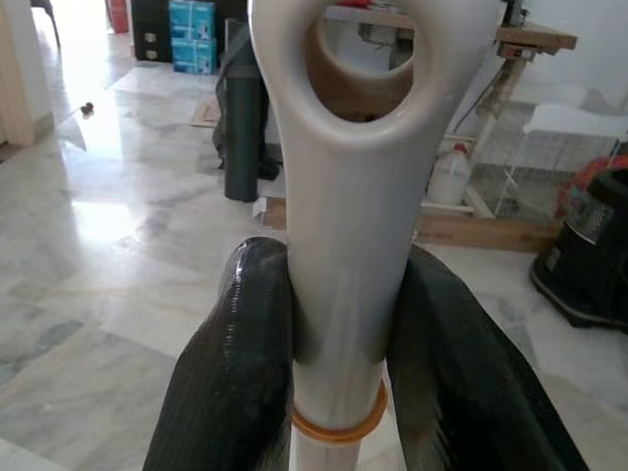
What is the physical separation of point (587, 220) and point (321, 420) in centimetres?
140.9

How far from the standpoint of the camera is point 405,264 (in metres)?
0.080

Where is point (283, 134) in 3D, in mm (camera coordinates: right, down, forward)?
(-4, -14, 64)

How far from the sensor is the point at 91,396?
0.936 meters

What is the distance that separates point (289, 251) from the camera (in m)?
0.080

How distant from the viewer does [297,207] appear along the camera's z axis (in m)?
0.070

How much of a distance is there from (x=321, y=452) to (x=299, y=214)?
72 mm

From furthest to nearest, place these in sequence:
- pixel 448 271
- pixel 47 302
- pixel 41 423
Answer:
pixel 47 302 → pixel 41 423 → pixel 448 271

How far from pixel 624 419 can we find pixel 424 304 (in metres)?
1.250

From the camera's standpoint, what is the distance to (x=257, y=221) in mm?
1583

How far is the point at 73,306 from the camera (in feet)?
3.750

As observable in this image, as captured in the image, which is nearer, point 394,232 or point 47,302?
point 394,232

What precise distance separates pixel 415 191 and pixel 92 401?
1.039m

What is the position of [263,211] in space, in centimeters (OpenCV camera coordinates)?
(-16.7, -8.0, 152.4)

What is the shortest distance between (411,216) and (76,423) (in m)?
1.019

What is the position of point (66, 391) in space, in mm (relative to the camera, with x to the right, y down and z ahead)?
(-518, 326, 939)

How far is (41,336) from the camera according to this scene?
41.38 inches

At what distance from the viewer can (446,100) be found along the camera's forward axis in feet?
0.198

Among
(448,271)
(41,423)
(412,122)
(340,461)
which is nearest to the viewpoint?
(412,122)

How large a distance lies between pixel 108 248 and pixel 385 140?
1.447m

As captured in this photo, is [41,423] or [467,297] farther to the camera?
[41,423]

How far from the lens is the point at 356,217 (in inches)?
2.60

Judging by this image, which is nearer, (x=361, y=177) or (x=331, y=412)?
(x=361, y=177)
